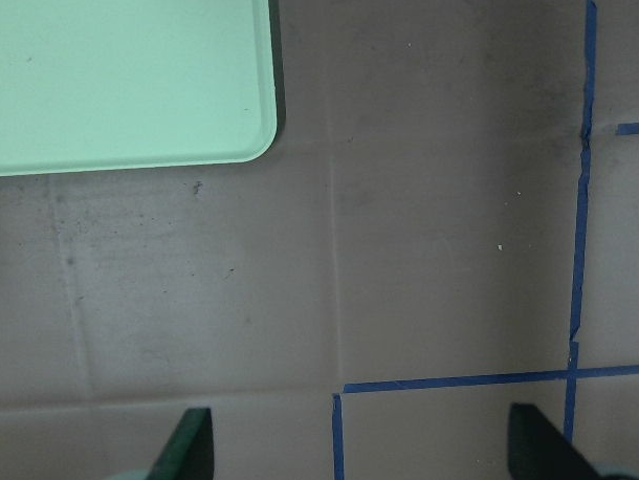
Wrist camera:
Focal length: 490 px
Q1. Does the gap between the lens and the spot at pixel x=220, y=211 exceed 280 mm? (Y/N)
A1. Y

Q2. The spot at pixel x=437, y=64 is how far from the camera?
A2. 420 mm, roughly.

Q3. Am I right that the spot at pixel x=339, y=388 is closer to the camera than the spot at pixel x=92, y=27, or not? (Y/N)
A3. N

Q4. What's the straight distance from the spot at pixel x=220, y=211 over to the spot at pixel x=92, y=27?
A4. 183 mm or so.

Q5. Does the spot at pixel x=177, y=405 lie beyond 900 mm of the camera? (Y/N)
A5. N

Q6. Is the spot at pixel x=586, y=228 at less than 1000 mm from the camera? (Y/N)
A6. Y

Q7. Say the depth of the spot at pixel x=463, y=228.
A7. About 451 mm.

